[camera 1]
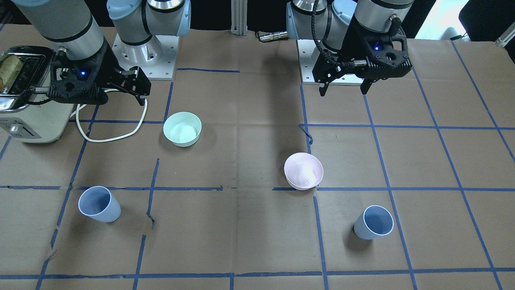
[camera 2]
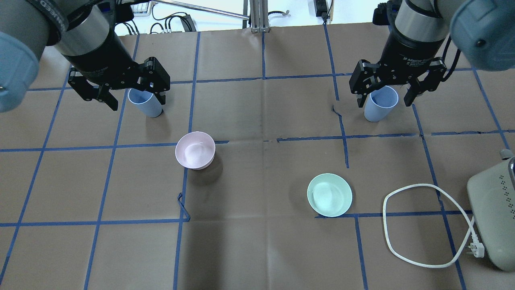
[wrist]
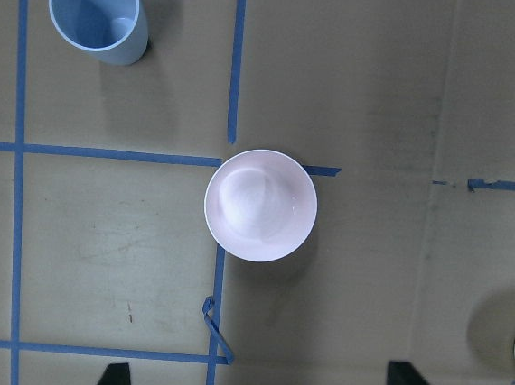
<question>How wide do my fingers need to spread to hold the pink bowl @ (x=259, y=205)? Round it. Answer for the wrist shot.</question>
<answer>Approx. 12 cm.</answer>
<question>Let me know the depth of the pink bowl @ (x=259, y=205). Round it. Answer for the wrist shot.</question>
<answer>Approx. 48 cm.</answer>
